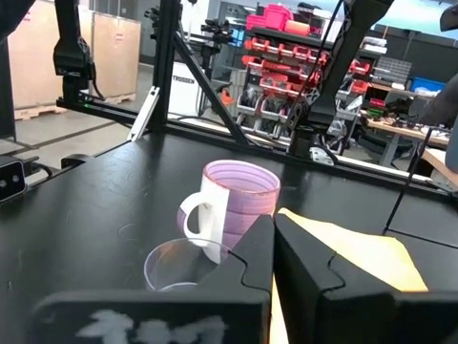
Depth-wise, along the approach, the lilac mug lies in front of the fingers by 183 mm.
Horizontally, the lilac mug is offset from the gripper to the left.
